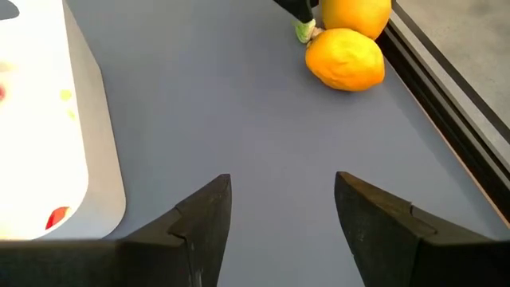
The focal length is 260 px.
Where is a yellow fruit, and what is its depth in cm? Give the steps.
Location: (344, 54)
Opposite edges: (306, 60), (383, 60)
Apparent span = 383 − 306 = 77 px
Real span ≈ 7.2 cm
Depth = focal length × real span / apparent span = 260 × 7.2 / 77 = 24.3 cm
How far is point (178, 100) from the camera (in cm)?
25.1
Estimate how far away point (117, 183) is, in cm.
19.4
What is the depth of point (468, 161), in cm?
24.8
